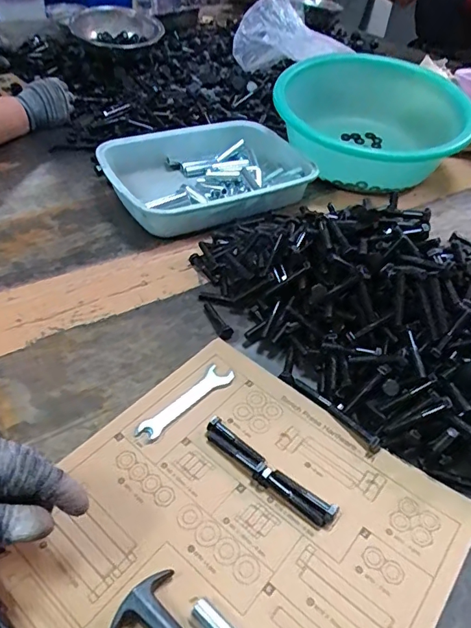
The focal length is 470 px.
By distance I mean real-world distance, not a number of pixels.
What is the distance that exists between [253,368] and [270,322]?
70mm

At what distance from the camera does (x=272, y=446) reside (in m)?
0.441

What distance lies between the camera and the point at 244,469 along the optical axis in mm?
415

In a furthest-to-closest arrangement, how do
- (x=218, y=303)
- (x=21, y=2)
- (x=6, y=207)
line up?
(x=21, y=2), (x=6, y=207), (x=218, y=303)

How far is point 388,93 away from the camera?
35.69 inches

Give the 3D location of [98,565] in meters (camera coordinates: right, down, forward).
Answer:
(-0.102, 0.187, 0.354)

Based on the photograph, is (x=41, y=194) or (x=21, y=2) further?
(x=21, y=2)

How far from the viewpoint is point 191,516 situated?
384 millimetres

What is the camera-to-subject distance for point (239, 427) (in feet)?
1.485

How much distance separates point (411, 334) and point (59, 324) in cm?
39.2

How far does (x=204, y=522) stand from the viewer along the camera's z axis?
382 millimetres

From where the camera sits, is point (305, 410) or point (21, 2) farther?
point (21, 2)

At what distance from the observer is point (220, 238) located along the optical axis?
2.232ft

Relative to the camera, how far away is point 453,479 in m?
0.442

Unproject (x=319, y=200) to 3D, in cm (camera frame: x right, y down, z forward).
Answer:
(14.5, -19.6, 81.9)

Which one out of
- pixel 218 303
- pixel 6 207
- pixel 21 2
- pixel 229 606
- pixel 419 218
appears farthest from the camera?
pixel 21 2

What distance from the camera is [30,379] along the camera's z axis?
0.492m

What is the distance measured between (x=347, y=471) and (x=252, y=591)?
0.435 ft

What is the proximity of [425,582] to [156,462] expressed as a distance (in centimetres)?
23.3

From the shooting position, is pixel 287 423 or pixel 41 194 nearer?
pixel 287 423

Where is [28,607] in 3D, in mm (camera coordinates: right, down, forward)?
(-144, 204, 330)

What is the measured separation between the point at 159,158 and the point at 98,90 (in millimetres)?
368

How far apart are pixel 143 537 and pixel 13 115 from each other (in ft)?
2.895
